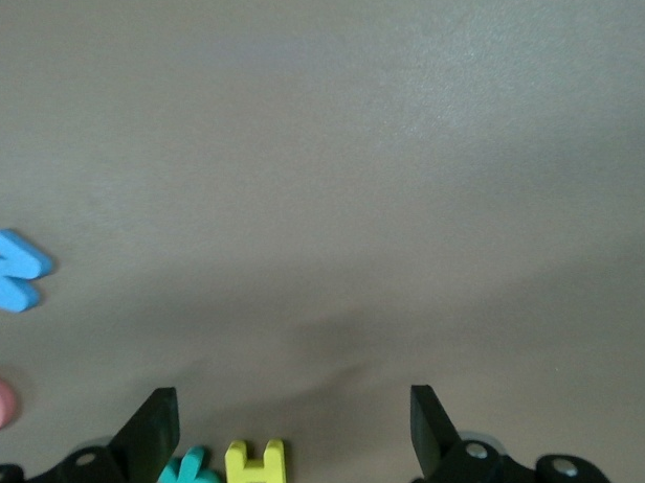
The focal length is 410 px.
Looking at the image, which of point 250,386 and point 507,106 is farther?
point 250,386

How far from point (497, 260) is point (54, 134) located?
22.7 cm

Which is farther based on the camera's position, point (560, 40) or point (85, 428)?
point (85, 428)

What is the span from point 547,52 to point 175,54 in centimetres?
17.3

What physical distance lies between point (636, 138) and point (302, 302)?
17.7 centimetres

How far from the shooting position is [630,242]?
0.638 feet

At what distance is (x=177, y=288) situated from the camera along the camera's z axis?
20.6 cm

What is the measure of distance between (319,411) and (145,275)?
115 millimetres

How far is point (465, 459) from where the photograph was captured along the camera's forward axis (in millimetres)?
100

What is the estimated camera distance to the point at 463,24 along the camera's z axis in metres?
0.185

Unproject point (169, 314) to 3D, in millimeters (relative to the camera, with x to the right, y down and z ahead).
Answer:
(-79, 38, 208)

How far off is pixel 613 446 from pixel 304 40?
0.844 ft

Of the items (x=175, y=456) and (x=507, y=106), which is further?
(x=175, y=456)

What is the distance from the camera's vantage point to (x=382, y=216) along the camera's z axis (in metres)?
0.198

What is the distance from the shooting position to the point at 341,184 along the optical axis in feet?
0.644

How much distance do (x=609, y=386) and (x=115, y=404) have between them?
258mm

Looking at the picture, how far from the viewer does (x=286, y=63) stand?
0.190 meters

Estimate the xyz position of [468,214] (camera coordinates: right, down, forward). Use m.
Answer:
(0.071, -0.013, 0.196)

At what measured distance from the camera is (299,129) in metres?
0.194

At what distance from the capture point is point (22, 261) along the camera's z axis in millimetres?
200

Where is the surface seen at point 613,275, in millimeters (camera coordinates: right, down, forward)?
(142, 17, 197)
